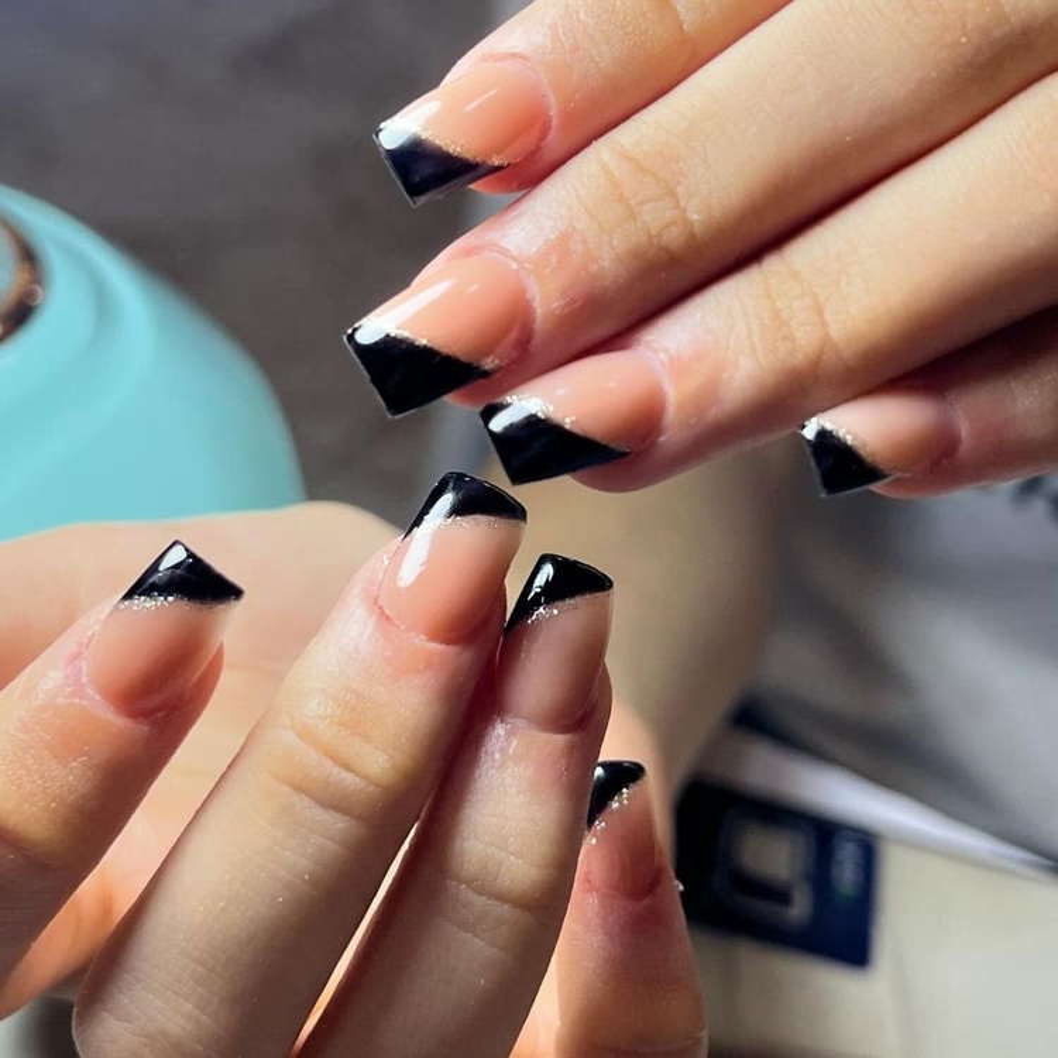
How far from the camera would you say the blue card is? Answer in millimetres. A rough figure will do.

About 346 mm

